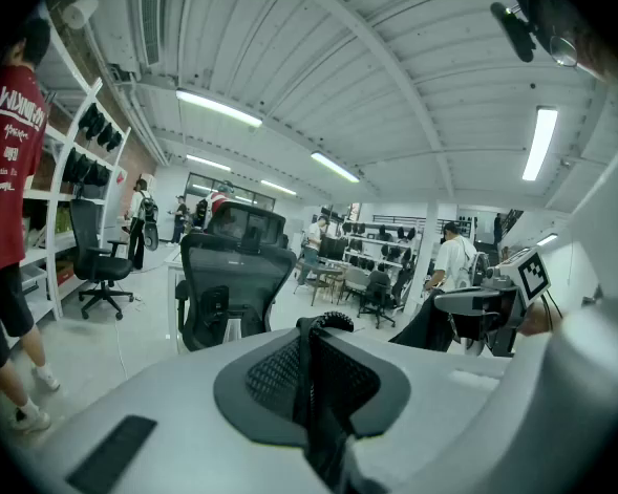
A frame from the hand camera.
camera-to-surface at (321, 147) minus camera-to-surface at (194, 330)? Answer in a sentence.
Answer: Seen from the camera, the surface at (321, 147) lies further off than the surface at (194, 330) by about 7.2 feet.
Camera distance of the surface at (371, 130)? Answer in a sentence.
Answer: The scene depth at the surface at (371, 130) is 6.6 feet.
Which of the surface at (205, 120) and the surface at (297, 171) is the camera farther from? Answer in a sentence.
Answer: For the surface at (205, 120) versus the surface at (297, 171), the deeper object is the surface at (297, 171).
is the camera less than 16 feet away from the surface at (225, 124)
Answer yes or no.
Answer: Yes.
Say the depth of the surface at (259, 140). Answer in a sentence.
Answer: The camera's distance to the surface at (259, 140) comes out to 9.6 feet.
